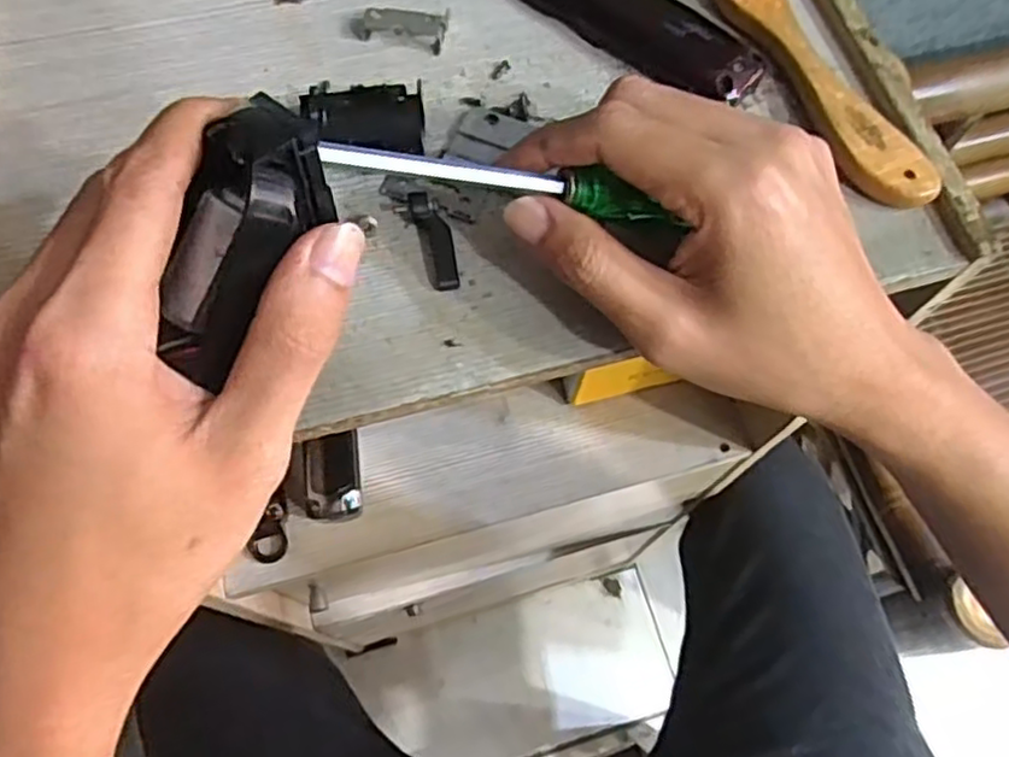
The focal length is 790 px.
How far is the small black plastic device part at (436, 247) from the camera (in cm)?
30.9
